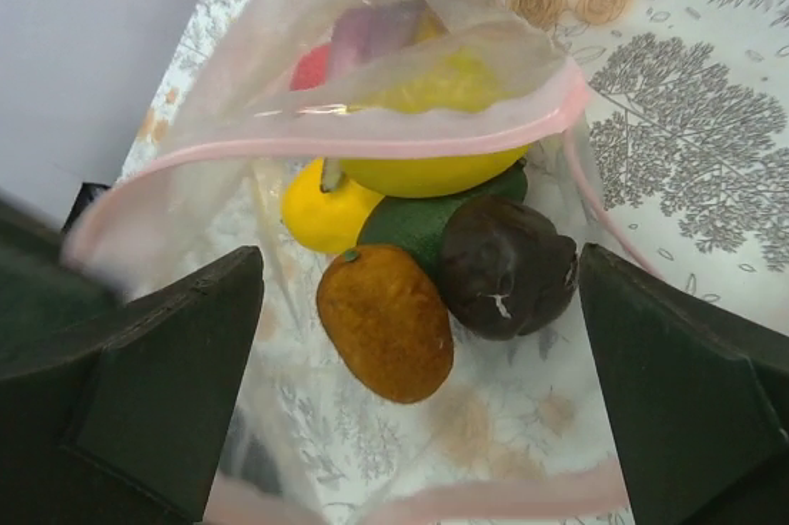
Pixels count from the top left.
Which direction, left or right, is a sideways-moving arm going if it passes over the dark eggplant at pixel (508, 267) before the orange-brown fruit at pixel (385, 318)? left
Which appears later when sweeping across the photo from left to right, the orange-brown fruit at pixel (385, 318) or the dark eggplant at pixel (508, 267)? the dark eggplant
